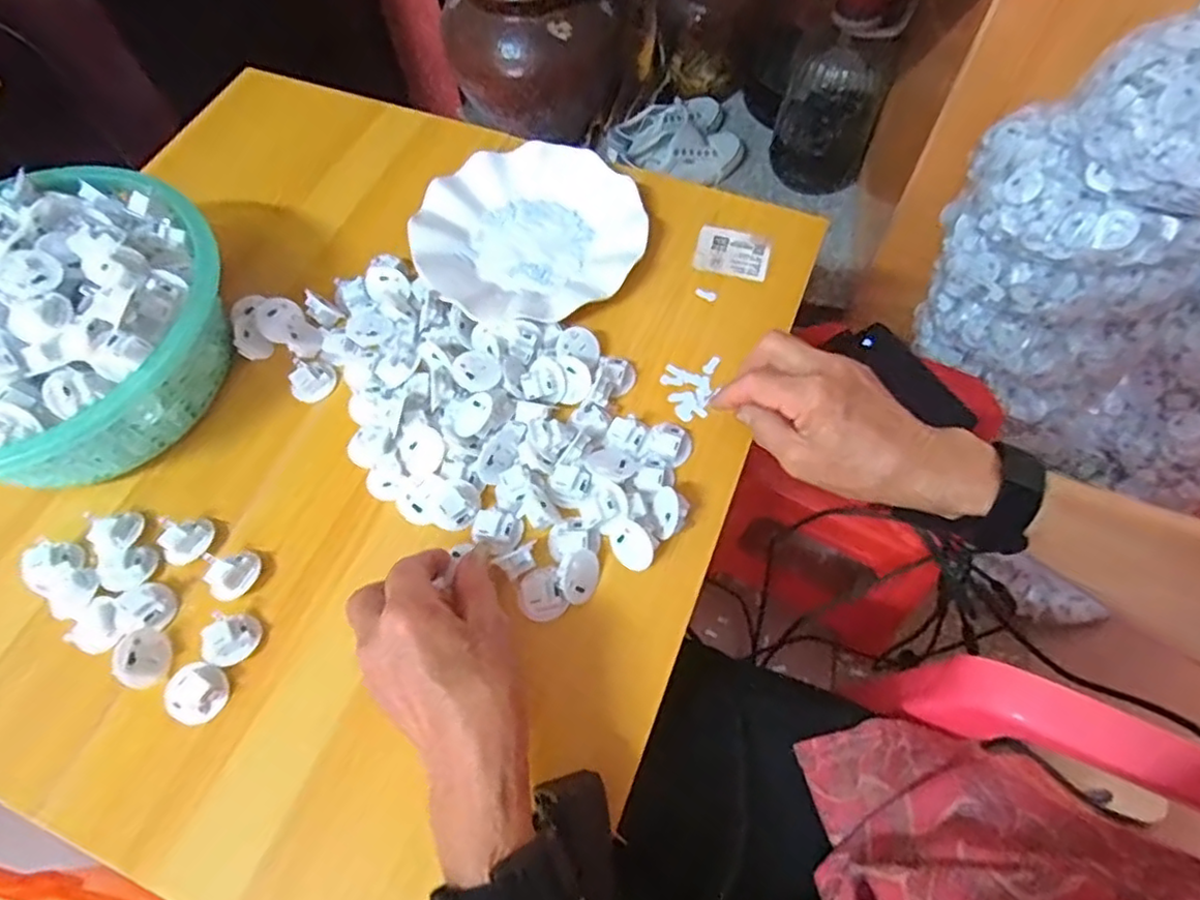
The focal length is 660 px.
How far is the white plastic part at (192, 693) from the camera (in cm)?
38.3
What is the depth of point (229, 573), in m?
0.402
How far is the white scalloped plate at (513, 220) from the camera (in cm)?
53.9
